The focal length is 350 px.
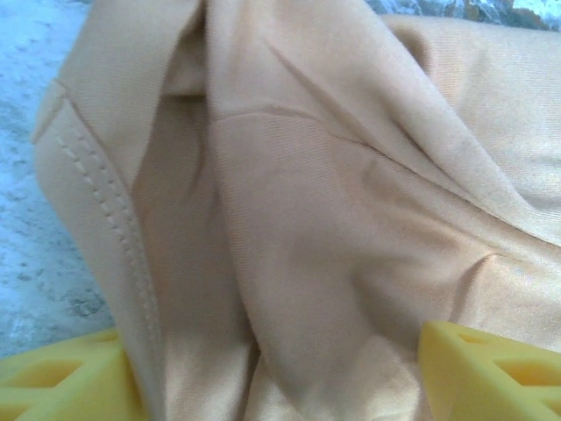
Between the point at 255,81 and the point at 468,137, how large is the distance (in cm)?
5.5

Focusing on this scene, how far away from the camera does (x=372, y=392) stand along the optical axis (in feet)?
0.315

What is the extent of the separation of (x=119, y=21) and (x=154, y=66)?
0.011m

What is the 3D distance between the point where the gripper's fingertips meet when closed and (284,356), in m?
0.006

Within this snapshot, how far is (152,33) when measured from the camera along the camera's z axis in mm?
68

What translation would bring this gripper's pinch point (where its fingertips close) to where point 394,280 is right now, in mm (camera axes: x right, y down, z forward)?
(30, -16, 3)

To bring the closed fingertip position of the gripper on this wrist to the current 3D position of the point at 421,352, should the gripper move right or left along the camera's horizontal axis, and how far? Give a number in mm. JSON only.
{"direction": "right", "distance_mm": 35}

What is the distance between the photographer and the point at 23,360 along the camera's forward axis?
2.71 inches

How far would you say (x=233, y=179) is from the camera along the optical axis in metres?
0.078

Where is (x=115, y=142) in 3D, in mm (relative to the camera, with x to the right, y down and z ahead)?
(-34, -14, 69)

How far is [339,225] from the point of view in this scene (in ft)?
0.287

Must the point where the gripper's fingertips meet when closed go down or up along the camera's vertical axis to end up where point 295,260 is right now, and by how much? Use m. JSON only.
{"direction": "up", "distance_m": 0.023}

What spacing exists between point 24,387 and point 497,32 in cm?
13.2

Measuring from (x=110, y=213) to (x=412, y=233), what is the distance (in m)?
0.076

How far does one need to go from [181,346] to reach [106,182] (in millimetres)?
48

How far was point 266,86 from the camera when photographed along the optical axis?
0.254 ft

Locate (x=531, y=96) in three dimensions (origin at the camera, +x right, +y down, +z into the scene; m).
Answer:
(0.068, -0.031, 0.093)

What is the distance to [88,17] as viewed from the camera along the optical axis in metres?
0.070

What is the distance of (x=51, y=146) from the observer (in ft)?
0.219

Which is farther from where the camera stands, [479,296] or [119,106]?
[479,296]

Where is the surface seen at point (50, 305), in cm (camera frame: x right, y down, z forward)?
(-5.8, 2.3, 8.4)

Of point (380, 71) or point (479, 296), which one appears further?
point (479, 296)

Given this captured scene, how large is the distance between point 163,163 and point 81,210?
0.071ft

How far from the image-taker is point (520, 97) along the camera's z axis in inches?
3.64

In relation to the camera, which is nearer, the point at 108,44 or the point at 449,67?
the point at 108,44
